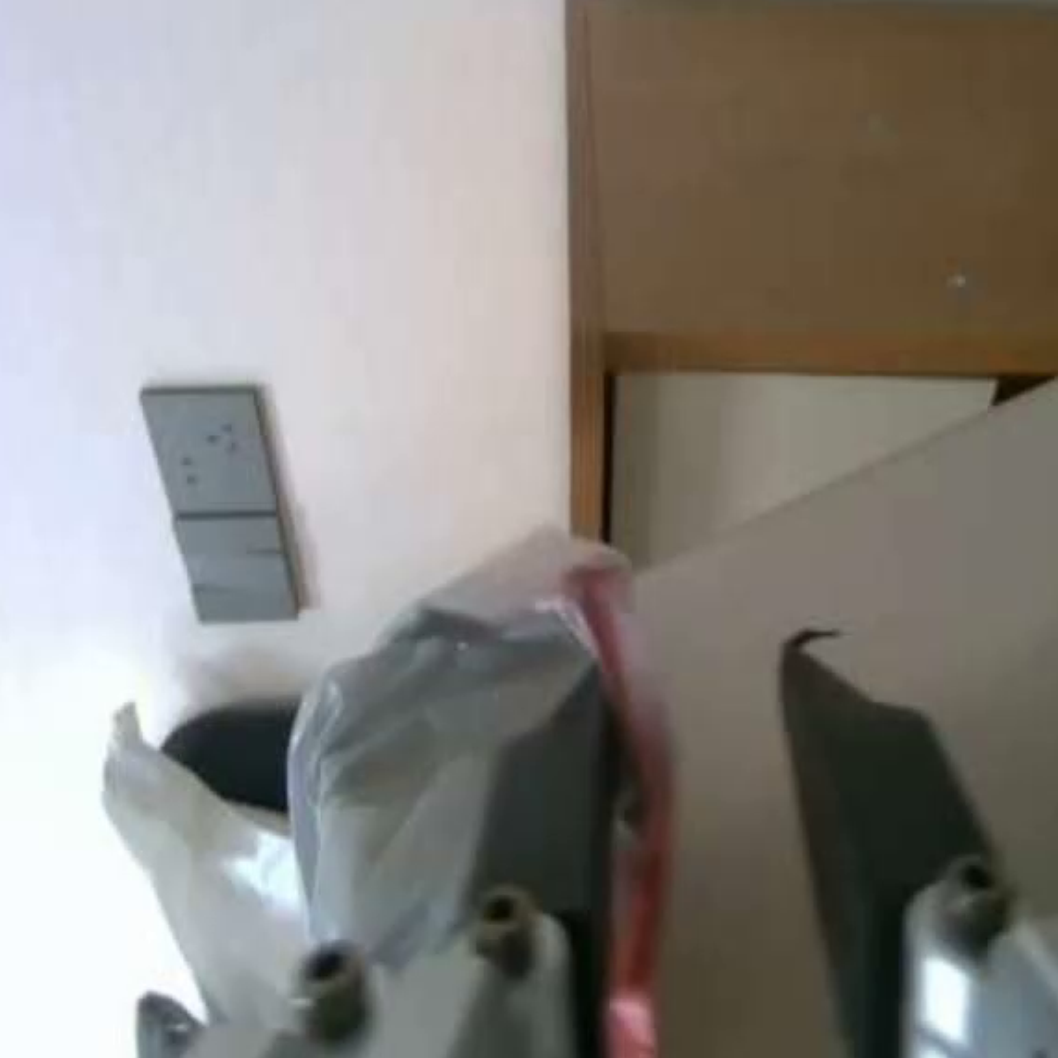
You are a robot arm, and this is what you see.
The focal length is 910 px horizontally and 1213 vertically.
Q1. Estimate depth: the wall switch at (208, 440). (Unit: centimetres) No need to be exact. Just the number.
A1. 72

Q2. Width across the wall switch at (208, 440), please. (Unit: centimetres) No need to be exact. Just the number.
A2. 9

